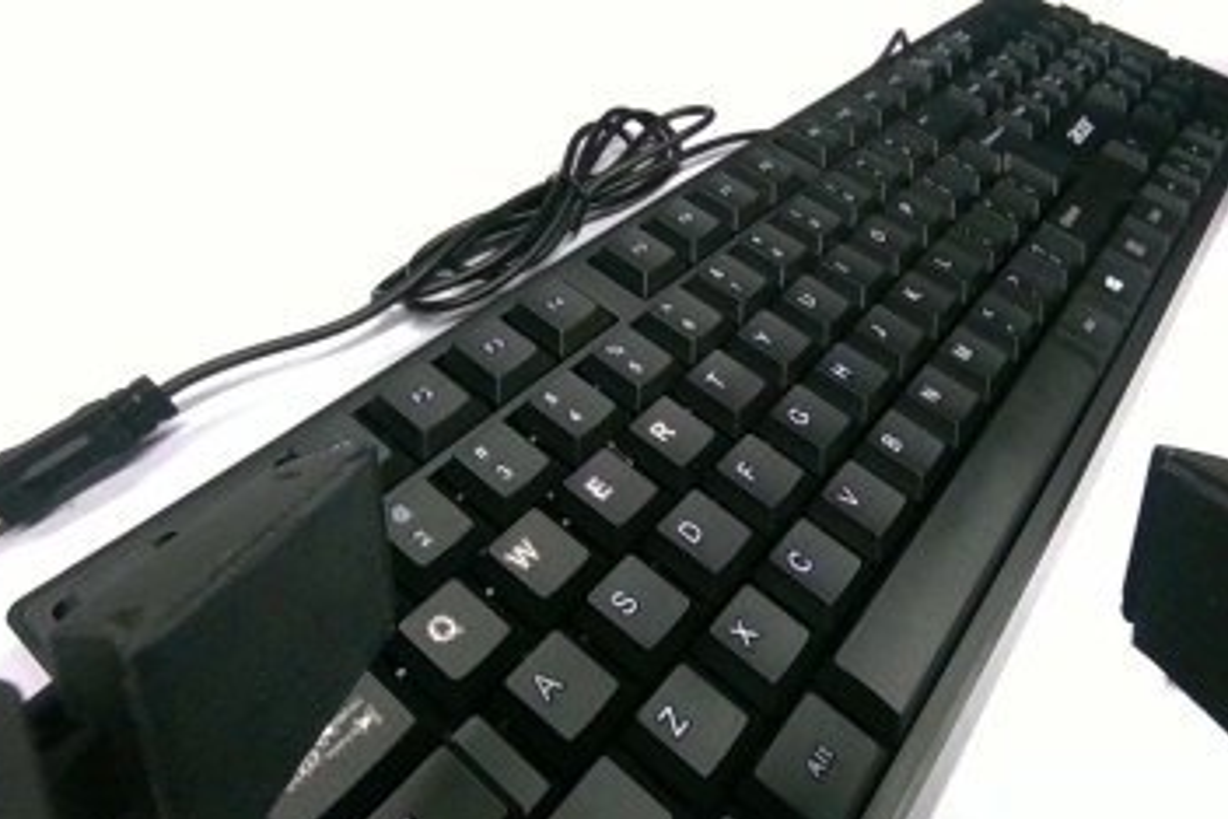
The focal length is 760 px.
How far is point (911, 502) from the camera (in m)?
0.157
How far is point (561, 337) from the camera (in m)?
0.167
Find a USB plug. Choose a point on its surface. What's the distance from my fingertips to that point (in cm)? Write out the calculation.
Where the fingertips would meet: pixel (753, 470), depth ~ 11.4 cm
USB plug: pixel (33, 477), depth ~ 14.2 cm
Ahead = object depth - fingertip depth = 14.2 - 11.4 = 2.8 cm
Right of the fingertips ~ -13.3 cm
Down from the fingertips ~ 0.3 cm
Distance = sqrt(ahead**2 + right**2 + down**2) = sqrt(2.8**2 + (-13.3)**2 + 0.3**2) = 13.6 cm
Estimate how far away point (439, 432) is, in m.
0.147
